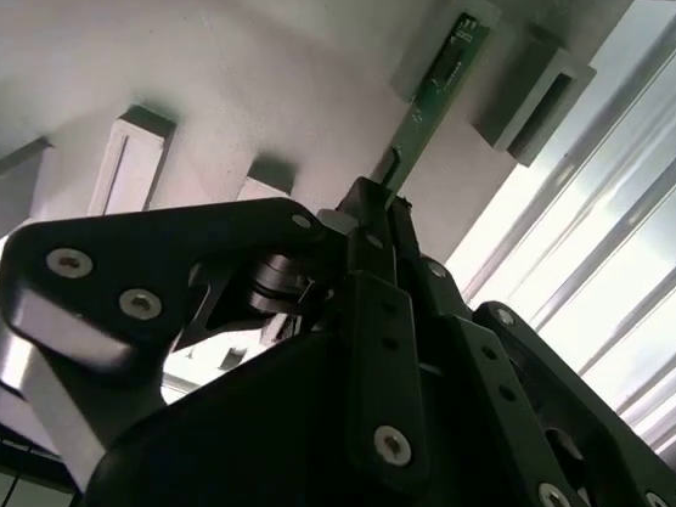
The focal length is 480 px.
How far is point (410,197) from me, looking through this camera? Tell me briefly. From the lens, point (410,197) is about 7.4 inches away.
camera to point (513,12) distance pls
Tell me briefly. The depth of point (513,12) is 6.0 inches.
How far would I have to move to get from point (202,279) to point (124,173) in a straight line? Tell me briefly. The distance separating point (202,279) and point (124,173) is roughly 3.9 inches.
Which is closer to the camera if you compare point (332,182) and point (502,449)? Tell me briefly. Depth-wise, of point (332,182) and point (502,449), the nearer is point (502,449).
Is the distance from the camera to point (124,173) smaller than the distance from the camera to point (202,279)? no
Would you say point (468,103) lies more than 20 inches from where the camera is? no
